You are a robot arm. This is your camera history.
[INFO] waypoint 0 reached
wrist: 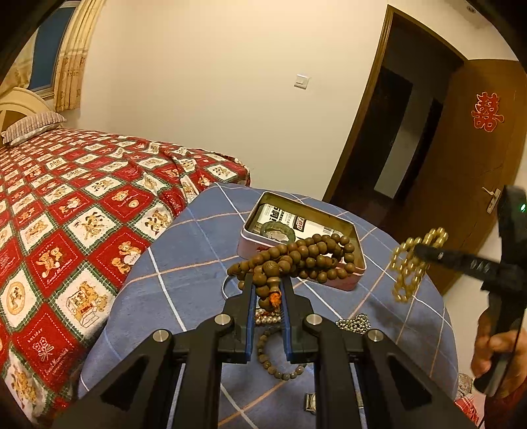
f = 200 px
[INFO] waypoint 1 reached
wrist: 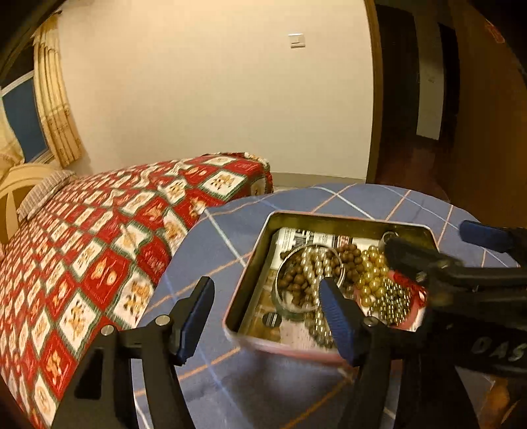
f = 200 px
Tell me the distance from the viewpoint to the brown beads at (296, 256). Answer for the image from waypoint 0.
Approximately 0.123 m
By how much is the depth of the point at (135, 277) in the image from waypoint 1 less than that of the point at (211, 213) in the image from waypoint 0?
0.115 m
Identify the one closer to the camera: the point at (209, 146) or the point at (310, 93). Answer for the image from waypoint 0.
The point at (310, 93)
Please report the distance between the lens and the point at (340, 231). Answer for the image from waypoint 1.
Approximately 0.230 m
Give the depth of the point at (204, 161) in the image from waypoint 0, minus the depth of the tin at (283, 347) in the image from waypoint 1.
0.450 m
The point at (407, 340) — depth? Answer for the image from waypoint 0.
Approximately 0.222 m
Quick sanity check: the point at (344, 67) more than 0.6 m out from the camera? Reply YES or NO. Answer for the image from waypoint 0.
YES
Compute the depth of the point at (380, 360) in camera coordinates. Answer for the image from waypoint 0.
Approximately 0.050 m
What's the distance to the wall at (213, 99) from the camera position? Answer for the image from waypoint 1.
Approximately 1.180 m
